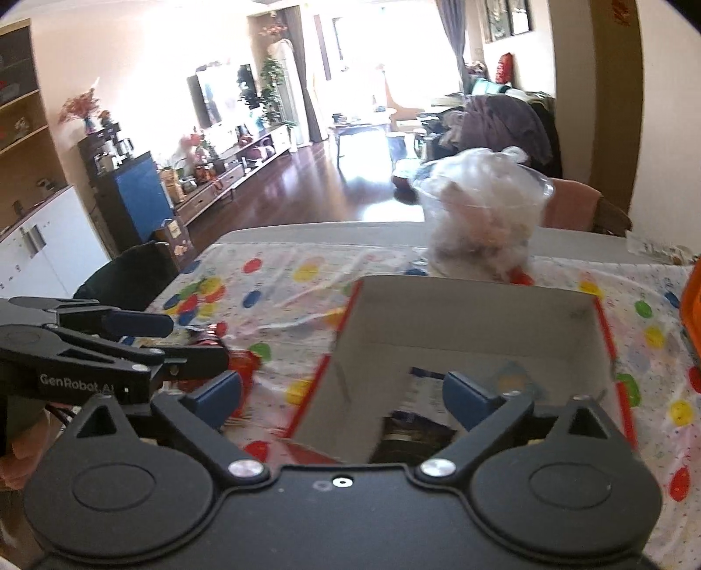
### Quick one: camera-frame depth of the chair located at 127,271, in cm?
About 75.3cm.

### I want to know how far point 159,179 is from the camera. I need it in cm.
About 216.9cm.

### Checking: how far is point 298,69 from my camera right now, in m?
About 3.922m.

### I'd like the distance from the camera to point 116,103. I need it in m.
About 1.846m.

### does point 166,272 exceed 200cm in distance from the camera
No.

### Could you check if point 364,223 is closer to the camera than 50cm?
No.

